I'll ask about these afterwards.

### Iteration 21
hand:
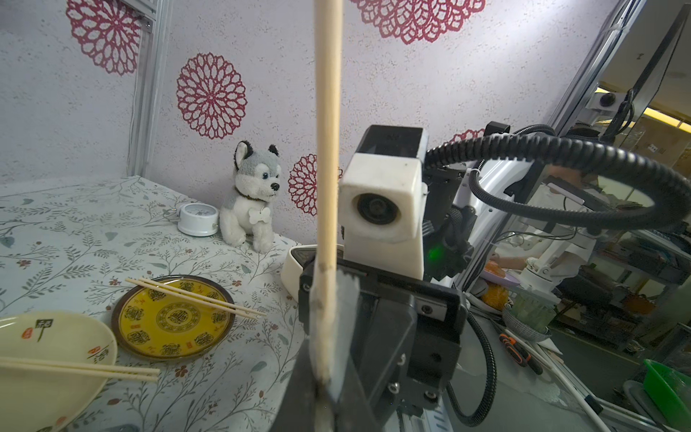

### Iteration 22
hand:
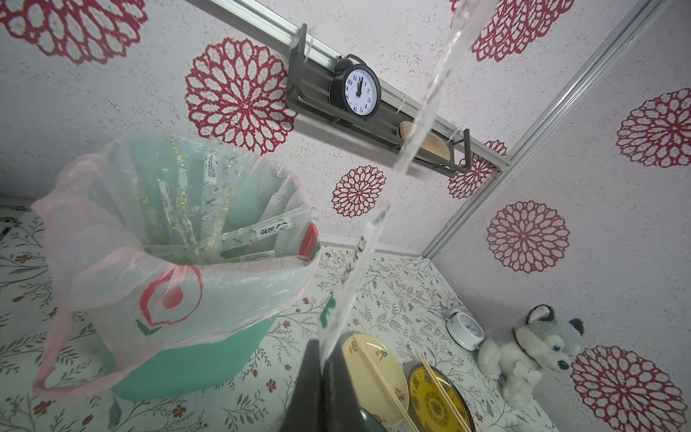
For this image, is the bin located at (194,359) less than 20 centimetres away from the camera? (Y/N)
N
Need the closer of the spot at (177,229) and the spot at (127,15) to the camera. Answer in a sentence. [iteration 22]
Between the spot at (127,15) and the spot at (177,229), the nearer to the camera turns out to be the spot at (177,229).
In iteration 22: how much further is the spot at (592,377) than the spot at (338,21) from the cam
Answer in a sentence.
Compared with the spot at (338,21), the spot at (592,377) is farther from the lens by 16.1 centimetres.
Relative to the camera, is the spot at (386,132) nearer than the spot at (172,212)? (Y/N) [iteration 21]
Y
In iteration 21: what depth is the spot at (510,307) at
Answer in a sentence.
The camera sees the spot at (510,307) at a depth of 69.5 centimetres.
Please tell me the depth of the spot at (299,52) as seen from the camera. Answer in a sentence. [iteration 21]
The range from the camera to the spot at (299,52) is 61.3 centimetres.
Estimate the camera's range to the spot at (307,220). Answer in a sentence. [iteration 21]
The camera depth at the spot at (307,220) is 72.8 centimetres.
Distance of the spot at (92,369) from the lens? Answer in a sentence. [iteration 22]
The distance between the camera and the spot at (92,369) comes out to 30.8 centimetres.
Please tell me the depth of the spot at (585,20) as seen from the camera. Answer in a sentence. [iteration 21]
The distance between the lens and the spot at (585,20) is 53.7 centimetres.
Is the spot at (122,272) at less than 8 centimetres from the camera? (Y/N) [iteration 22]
N
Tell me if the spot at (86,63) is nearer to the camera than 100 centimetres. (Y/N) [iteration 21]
Y
